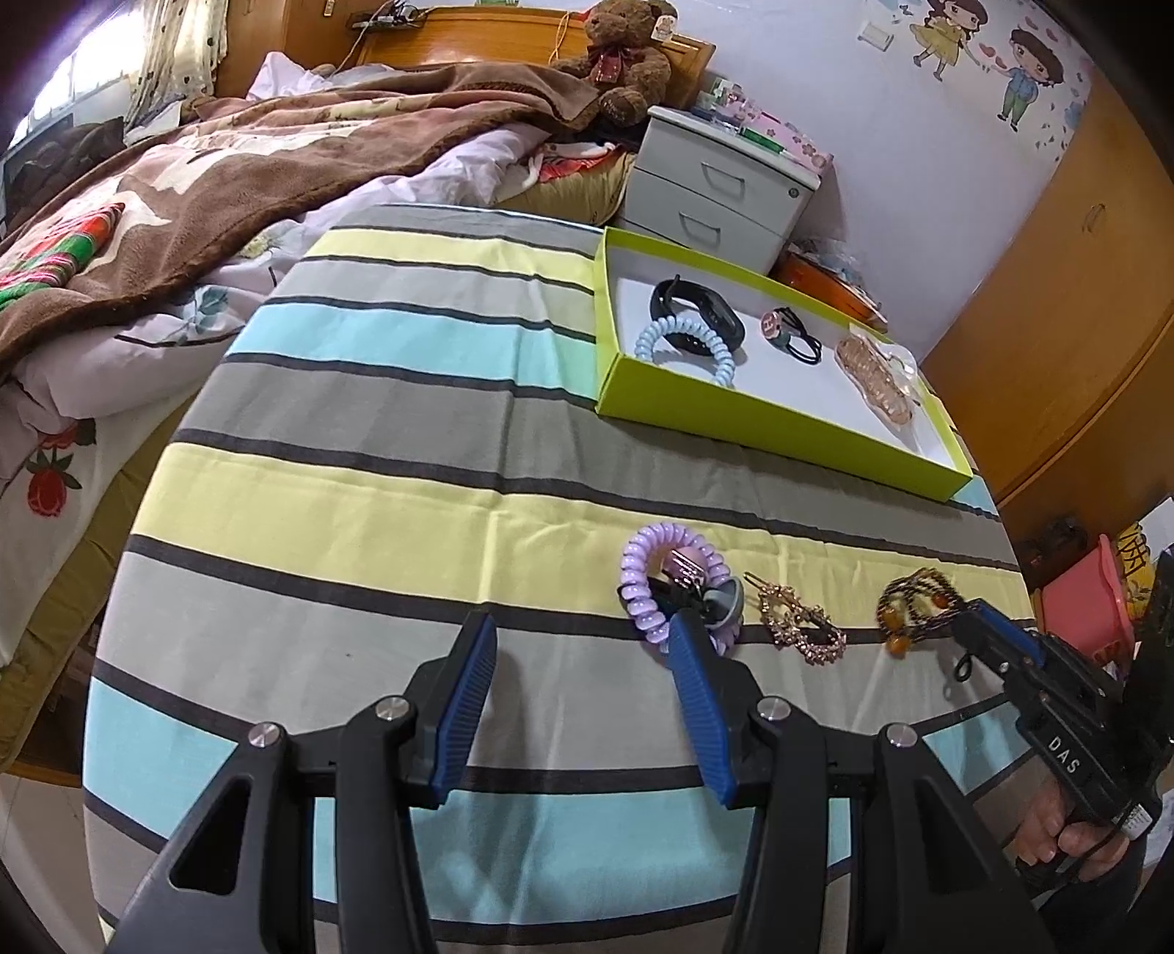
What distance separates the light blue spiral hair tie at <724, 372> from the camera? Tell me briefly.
Roughly 22.1 centimeters from the viewpoint.
